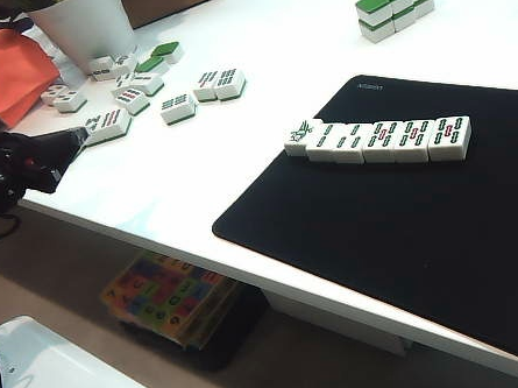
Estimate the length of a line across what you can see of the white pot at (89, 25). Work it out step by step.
True size ≈ 12.9 cm
Edge pixels: (57, 43), (124, 11)
Apparent size = sqrt((124 - 57)^2 + (43 - 11)^2) = 74 px
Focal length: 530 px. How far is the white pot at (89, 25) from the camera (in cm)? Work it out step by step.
Depth = focal length * true size / apparent size = 530 * 12.9 / 74 = 92.4 cm
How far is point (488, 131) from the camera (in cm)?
52.6
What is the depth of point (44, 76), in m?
0.959
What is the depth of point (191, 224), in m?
0.584
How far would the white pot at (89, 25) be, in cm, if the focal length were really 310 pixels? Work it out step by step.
Depth = focal length * true size / apparent size = 310 * 12.9 / 74 = 54.0 cm
